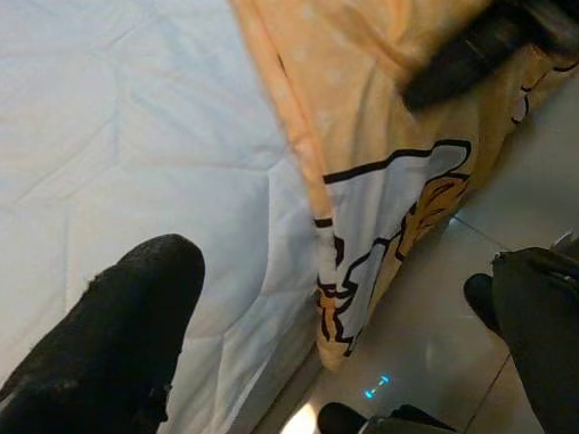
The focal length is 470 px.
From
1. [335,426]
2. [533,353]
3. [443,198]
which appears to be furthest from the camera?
[335,426]

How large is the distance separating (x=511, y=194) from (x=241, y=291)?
0.73 metres

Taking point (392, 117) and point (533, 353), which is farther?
point (392, 117)

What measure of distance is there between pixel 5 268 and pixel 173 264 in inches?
8.95

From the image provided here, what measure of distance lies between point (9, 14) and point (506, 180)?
32.00 inches

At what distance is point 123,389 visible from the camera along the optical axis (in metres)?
0.07

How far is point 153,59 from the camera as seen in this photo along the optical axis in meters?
0.30

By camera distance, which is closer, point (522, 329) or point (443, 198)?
point (522, 329)

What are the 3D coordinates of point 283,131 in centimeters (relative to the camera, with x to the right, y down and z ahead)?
(-0.4, -5.4, 29.8)

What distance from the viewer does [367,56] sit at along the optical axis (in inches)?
11.69

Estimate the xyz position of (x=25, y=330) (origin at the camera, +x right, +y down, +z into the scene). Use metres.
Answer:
(-0.144, 0.063, 0.258)

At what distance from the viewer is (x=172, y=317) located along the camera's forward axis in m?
0.09

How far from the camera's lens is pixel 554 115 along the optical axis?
0.90 m

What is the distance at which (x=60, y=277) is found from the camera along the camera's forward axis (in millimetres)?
267

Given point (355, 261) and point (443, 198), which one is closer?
point (355, 261)

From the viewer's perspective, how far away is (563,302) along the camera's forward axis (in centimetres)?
7.4

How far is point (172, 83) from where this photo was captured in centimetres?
29.9

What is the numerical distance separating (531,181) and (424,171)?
2.053 feet

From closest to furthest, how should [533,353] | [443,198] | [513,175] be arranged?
[533,353]
[443,198]
[513,175]

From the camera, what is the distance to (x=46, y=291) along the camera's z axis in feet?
0.87

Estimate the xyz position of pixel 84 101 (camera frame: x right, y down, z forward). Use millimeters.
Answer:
(-129, -73, 299)

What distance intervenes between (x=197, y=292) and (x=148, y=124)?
0.21 m

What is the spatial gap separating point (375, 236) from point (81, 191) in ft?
0.66
